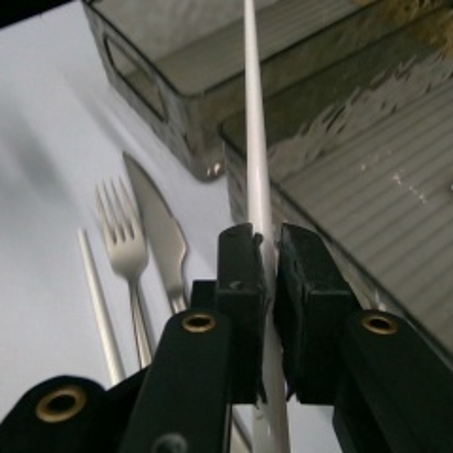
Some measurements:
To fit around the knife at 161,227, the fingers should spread 2 cm.
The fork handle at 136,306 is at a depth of 23 cm.
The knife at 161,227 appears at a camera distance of 27 cm.
